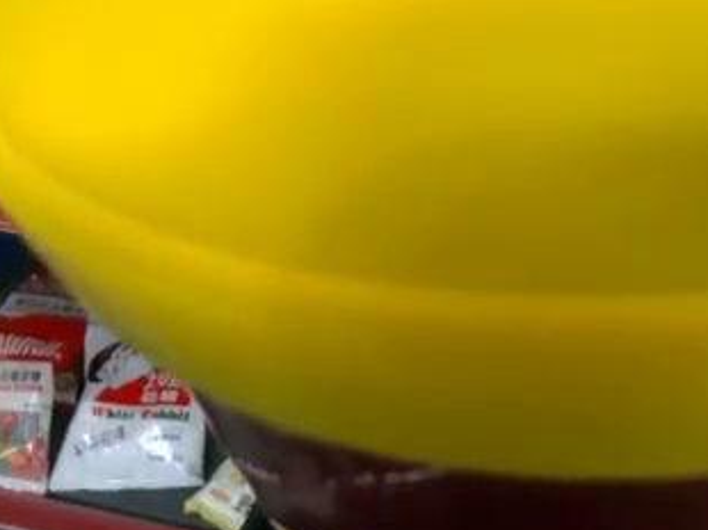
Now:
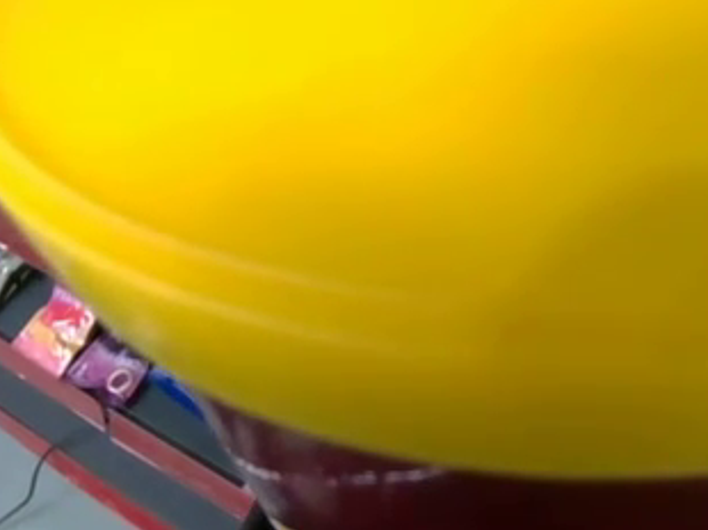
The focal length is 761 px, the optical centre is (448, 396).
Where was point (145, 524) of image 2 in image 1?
out of view
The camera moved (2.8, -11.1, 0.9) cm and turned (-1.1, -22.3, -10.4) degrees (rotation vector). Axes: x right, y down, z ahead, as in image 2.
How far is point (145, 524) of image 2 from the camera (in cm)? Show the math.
Match in image 1: out of view, so can't triangulate
Depth ≈ 129.9 cm
